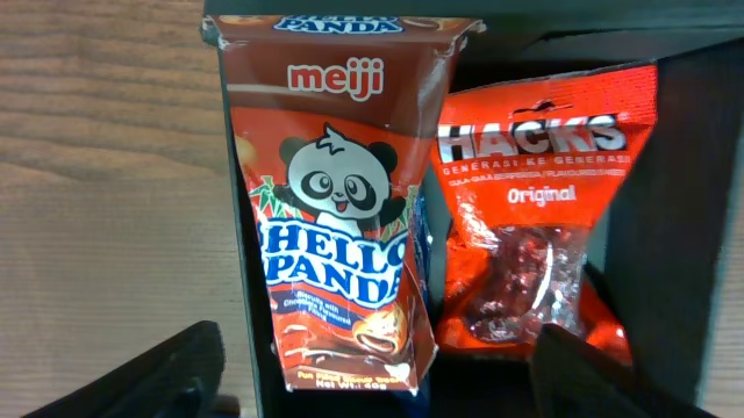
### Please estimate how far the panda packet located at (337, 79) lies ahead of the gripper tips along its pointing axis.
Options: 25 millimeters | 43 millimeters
25 millimeters

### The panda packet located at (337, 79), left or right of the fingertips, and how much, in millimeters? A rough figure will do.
Left: 8 millimeters

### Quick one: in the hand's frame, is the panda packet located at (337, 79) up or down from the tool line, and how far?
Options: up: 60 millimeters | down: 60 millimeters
up: 60 millimeters

